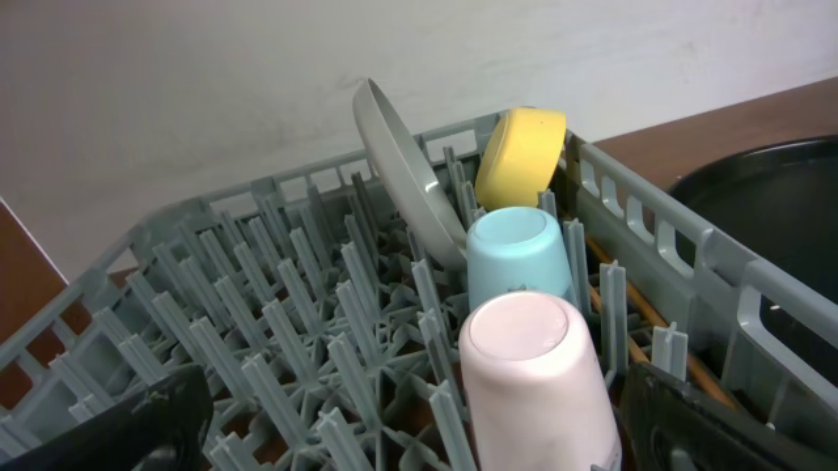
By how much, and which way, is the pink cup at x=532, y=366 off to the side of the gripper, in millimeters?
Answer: right by 45
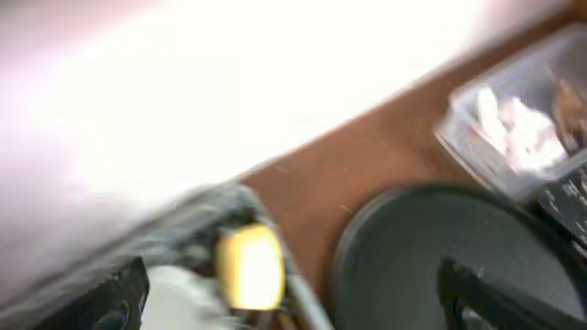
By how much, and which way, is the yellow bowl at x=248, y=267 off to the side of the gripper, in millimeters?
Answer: left by 56
